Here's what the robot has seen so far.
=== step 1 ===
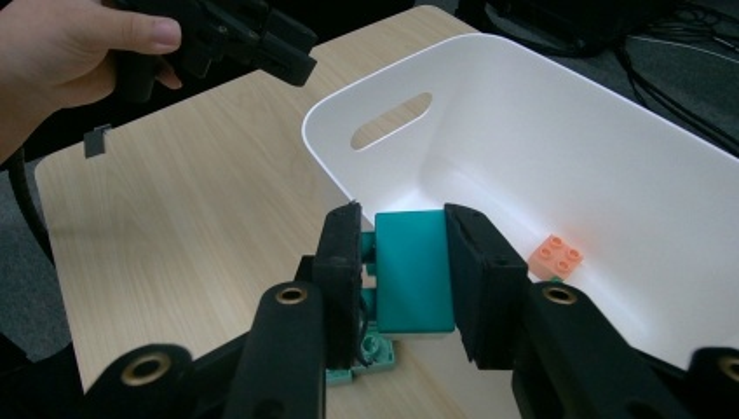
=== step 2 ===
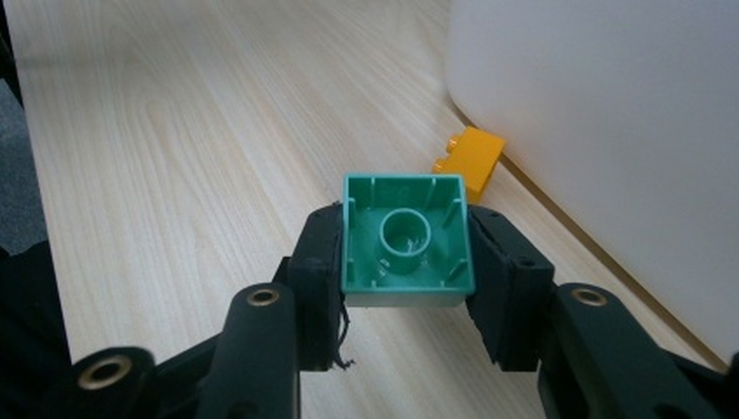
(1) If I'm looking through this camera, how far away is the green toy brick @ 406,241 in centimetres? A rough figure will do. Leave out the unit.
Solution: 11
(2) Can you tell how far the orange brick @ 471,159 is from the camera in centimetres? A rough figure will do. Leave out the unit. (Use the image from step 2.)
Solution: 17
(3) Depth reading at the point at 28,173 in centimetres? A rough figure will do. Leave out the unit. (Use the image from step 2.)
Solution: 105
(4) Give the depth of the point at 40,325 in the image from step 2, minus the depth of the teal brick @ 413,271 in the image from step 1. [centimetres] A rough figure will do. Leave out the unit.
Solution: 15
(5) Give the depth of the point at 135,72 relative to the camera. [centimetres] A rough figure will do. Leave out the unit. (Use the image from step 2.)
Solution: 25
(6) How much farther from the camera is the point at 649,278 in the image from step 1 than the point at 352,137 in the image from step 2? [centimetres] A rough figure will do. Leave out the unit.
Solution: 6
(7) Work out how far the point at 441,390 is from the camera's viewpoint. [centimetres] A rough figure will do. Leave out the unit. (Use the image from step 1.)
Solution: 28
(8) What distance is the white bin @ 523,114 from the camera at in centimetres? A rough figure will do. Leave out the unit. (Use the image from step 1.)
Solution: 30
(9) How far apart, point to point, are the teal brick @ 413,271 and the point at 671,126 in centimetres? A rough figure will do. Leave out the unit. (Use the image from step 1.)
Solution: 22
